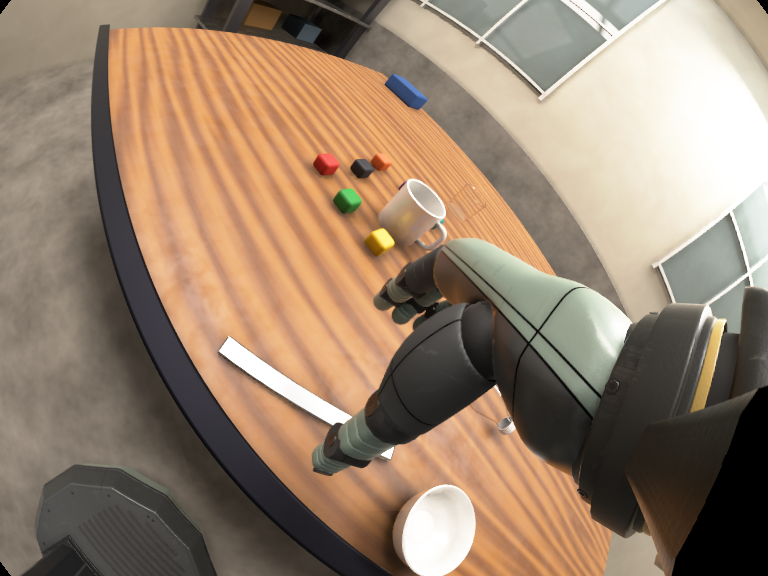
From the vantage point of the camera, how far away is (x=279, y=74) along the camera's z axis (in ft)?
2.19

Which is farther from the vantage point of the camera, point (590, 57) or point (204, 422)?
point (590, 57)

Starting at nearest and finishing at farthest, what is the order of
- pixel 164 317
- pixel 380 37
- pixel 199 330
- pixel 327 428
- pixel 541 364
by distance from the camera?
pixel 541 364 → pixel 164 317 → pixel 199 330 → pixel 327 428 → pixel 380 37

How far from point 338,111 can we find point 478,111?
156.9 centimetres

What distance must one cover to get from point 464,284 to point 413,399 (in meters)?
0.05

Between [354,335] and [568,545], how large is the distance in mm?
831

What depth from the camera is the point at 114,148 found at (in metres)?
0.25

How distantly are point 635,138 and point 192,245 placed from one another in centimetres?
242.3

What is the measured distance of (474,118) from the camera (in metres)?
1.83

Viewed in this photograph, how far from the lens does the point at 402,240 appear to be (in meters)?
0.55

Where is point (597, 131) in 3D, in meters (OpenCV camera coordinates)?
(1.507, -1.105, 1.390)

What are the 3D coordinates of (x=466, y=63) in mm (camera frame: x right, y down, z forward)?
(652, -1774, 1689)

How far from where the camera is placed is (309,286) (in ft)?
1.27

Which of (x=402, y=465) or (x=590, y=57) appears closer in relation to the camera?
(x=402, y=465)

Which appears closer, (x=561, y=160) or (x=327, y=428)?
(x=327, y=428)

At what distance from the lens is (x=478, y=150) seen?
191.9 cm

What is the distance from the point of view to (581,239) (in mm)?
1723

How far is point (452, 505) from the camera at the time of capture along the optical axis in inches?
12.04

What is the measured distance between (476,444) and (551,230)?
6.286 feet

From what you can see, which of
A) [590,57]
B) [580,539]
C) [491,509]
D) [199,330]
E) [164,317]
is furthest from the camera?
[590,57]

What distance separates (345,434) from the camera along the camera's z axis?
12.5cm

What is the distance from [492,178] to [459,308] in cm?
218.6

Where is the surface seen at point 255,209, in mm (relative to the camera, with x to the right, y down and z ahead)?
(-195, -119, 390)
